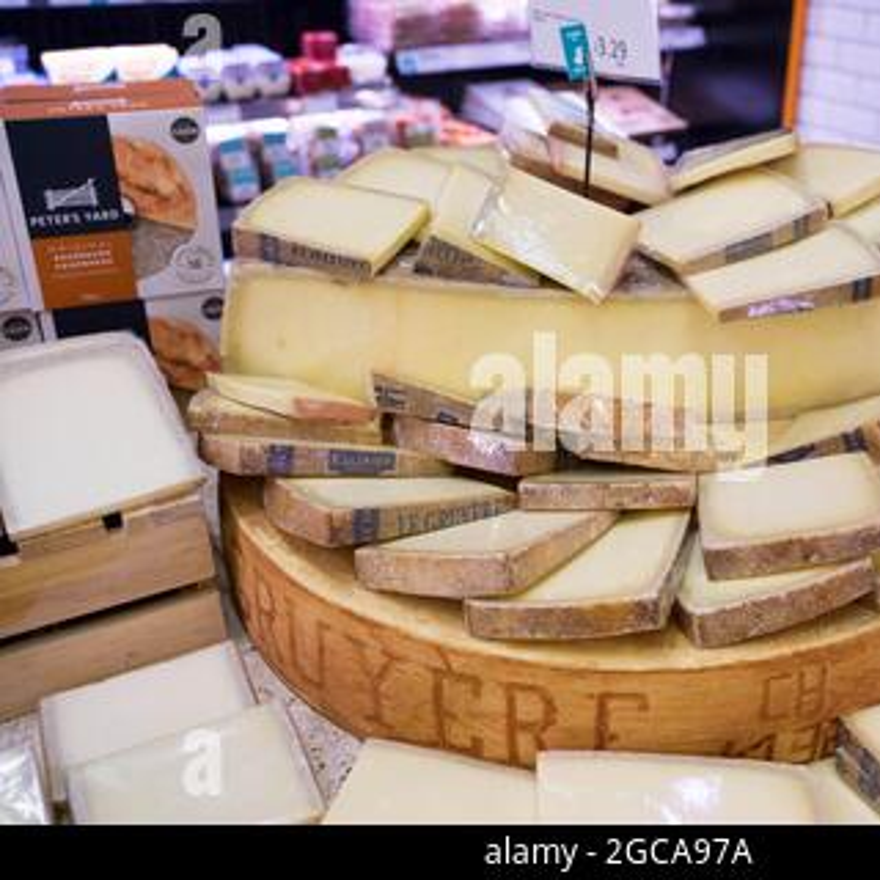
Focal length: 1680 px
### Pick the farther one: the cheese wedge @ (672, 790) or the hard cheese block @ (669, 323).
the hard cheese block

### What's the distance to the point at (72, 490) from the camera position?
0.991 m

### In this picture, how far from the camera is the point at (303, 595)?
0.997 m

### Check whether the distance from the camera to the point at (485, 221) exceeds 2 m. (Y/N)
N

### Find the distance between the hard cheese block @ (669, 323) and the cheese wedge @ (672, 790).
0.312 m

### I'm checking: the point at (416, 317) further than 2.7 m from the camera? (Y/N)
N

